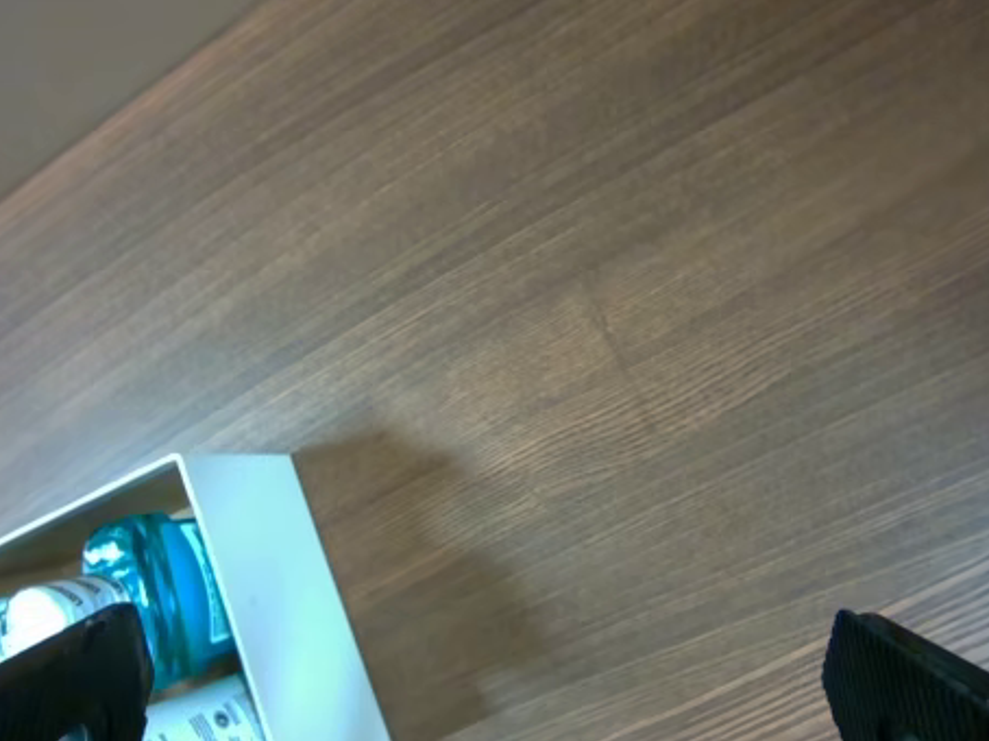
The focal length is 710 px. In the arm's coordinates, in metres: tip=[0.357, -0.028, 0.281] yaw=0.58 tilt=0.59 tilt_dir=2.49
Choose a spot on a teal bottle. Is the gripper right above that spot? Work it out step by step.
Teal bottle: at (147, 554)
Where the gripper would land: (629, 514)
Gap right in the image ≈ -0.199 m
Gap up in the image ≈ -0.014 m
Image right, in the arm's axes = (cos(yaw), sin(yaw)) = (cos(0.58), sin(0.58)) = (0.836, 0.548)
Image up, in the arm's axes = (-sin(yaw), cos(yaw)) = (-0.548, 0.836)
Move = gap right × image right + gap up × image up = -0.199 × (0.836, 0.548) + (-0.014) × (-0.548, 0.836) = (-0.159, -0.121) m
Goal = tip + move = (0.357, -0.028) + (-0.159, -0.121) = (0.198, -0.149) m
Length of the move = √((-0.159)² + (-0.121)²) = 0.200 m
Lined up (within 0.02 m)? 0.200 ≥ 0.02, so no
